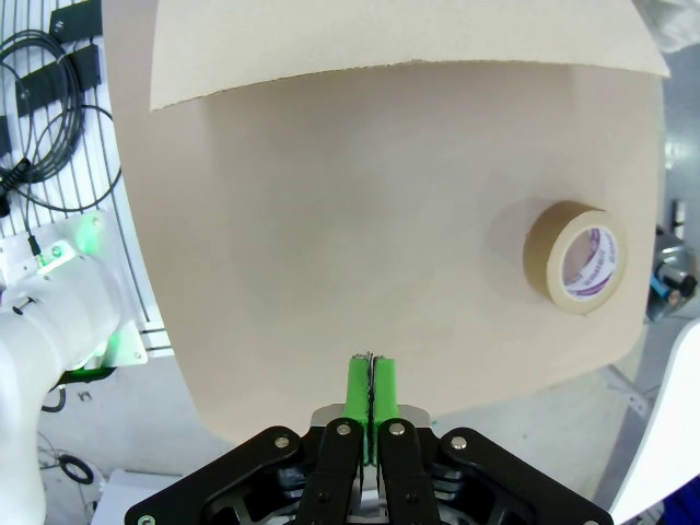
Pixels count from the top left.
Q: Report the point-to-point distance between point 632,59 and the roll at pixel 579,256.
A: Approx. 26.3 cm.
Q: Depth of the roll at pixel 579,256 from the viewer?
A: Approx. 40.6 cm.
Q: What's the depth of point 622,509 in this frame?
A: Approx. 69.8 cm.
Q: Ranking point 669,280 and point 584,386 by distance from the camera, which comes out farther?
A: Point 584,386.
